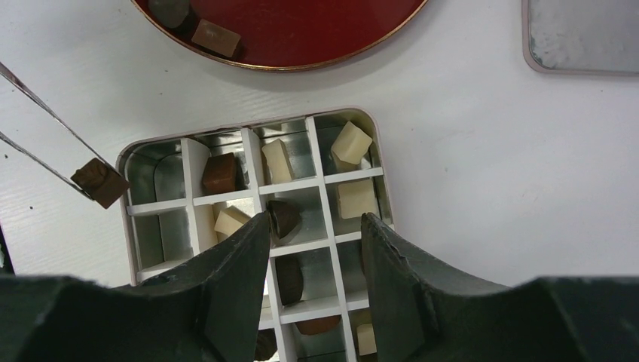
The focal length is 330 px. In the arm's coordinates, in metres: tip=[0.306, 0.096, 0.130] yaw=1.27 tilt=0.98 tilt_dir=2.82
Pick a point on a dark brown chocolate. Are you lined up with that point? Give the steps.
Dark brown chocolate: at (220, 169)
Spot straight below the gripper: (311, 216)
Gap right in the picture ≈ -0.069 m
Gap up in the picture ≈ 0.035 m
Picture right, in the arm's axes = (cos(yaw), sin(yaw)) = (cos(1.27), sin(1.27)) = (0.296, 0.955)
Picture up, in the arm's axes = (-sin(yaw), cos(yaw)) = (-0.955, 0.296)
Move = gap right · picture right + gap up · picture up = -0.069 · (0.296, 0.955) + 0.035 · (-0.955, 0.296) = (-0.054, -0.056) m
Goal = tip + move = (0.306, 0.096) + (-0.054, -0.056) = (0.252, 0.040) m
Length of the move = √((-0.054)² + (-0.056)²) = 0.078 m
Lined up (within 0.02 m)? 0.078 ≥ 0.02, so no
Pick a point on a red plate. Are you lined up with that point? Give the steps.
Red plate: at (302, 34)
Spot straight below the gripper: (311, 216)
Gap right in the picture ≈ -0.007 m
Gap up in the picture ≈ 0.156 m
Picture right, in the arm's axes = (cos(yaw), sin(yaw)) = (cos(1.27), sin(1.27)) = (0.296, 0.955)
Picture up, in the arm's axes = (-sin(yaw), cos(yaw)) = (-0.955, 0.296)
Move = gap right · picture right + gap up · picture up = -0.007 · (0.296, 0.955) + 0.156 · (-0.955, 0.296) = (-0.151, 0.039) m
Goal = tip + move = (0.306, 0.096) + (-0.151, 0.039) = (0.155, 0.135) m
Length of the move = √((-0.151)² + 0.039²) = 0.156 m
Lined up (within 0.02 m)? 0.156 ≥ 0.02, so no
